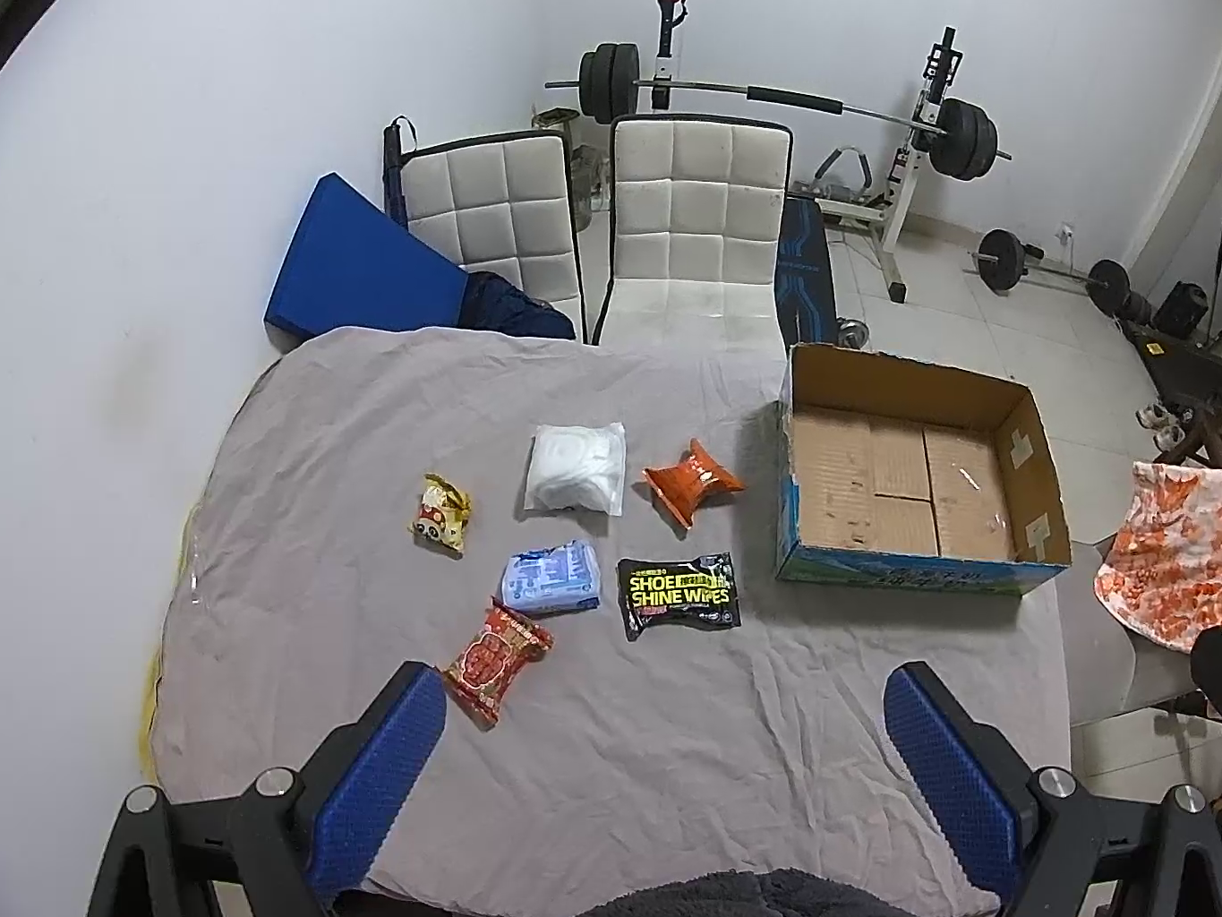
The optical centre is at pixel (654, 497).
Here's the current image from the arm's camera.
(1) Could you estimate the x, y, z coordinates of the light blue pack relative to the camera? I'd like them in millimeters, and the axes are x right, y up, z backward.
Solution: [-118, -80, -586]
